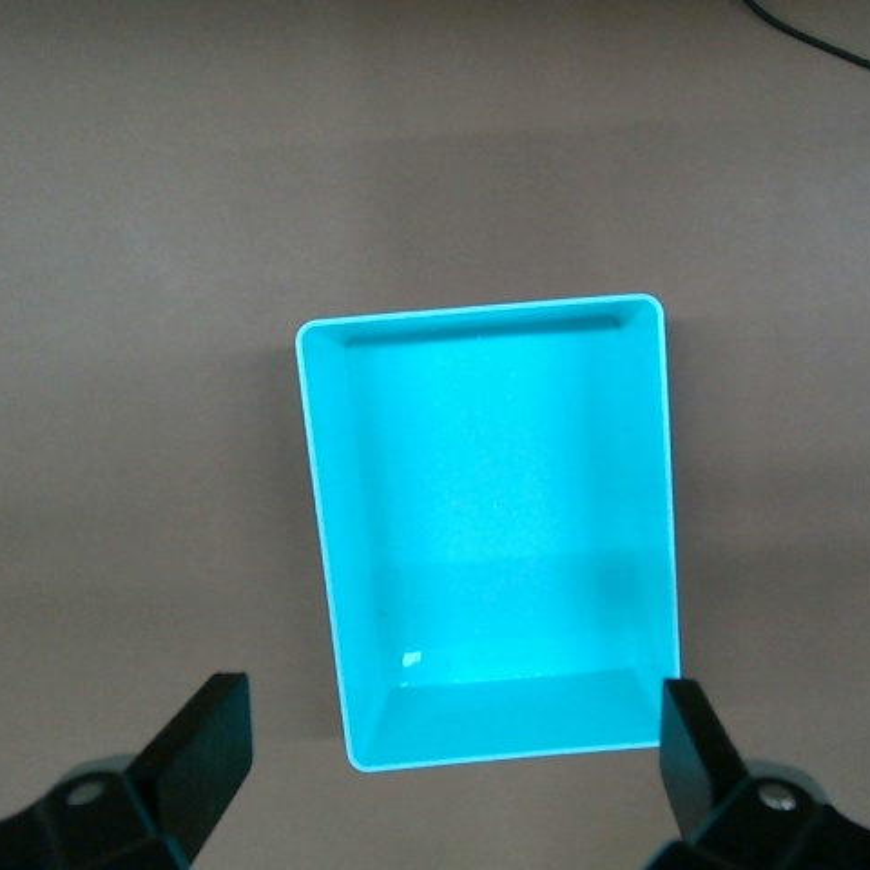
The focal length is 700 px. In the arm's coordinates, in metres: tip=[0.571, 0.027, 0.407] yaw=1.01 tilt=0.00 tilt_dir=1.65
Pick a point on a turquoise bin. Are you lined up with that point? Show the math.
Turquoise bin: pixel (490, 443)
Where the gripper would land: (488, 455)
Error right in the image: about 0.002 m
Error up in the image: about 0.010 m
Image right, in the arm's axes = (cos(yaw), sin(yaw)) = (cos(1.01), sin(1.01)) = (0.532, 0.847)
Image up, in the arm's axes = (-sin(yaw), cos(yaw)) = (-0.847, 0.532)
Move = error right * image right + error up * image up = 0.002 * (0.532, 0.847) + 0.010 * (-0.847, 0.532) = (-0.007, 0.007) m
Goal = tip + move = (0.571, 0.027) + (-0.007, 0.007) = (0.564, 0.034) m
Length of the move = sqrt((-0.007)^2 + 0.007^2) = 0.010 m
Lined up (within 0.02 m)? 0.010 < 0.02, so yes
